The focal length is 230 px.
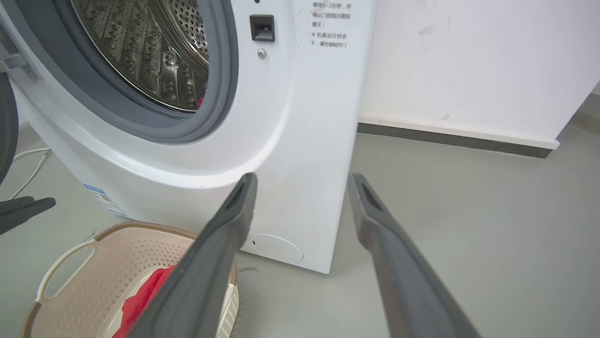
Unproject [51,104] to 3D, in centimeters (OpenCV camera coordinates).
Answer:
(-43.5, -10.8, 38.3)

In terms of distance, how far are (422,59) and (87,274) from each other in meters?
0.983

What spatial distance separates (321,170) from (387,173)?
531mm

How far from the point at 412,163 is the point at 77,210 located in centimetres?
107.3

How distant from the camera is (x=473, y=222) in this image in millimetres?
600

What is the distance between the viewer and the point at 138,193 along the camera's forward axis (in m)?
0.476

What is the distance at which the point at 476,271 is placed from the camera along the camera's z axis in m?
0.505

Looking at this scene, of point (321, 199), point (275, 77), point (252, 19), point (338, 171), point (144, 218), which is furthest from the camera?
point (144, 218)

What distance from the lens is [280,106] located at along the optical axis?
0.257 meters

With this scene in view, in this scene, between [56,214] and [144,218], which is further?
[56,214]

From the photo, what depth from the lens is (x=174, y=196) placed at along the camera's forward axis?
43.7 cm

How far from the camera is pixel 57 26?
1.059 ft

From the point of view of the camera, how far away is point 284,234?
1.387 feet

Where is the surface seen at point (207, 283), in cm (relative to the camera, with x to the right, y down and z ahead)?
(-2.5, 3.2, 6.2)

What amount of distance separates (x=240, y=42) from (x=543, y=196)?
36.37 inches

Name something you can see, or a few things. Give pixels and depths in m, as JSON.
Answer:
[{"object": "dark skirting", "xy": [450, 136], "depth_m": 0.819}, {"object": "cream basket", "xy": [84, 276], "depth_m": 0.403}, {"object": "washing machine", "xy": [291, 131], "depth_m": 0.259}]

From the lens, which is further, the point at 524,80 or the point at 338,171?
the point at 524,80

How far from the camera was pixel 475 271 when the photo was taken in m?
0.505
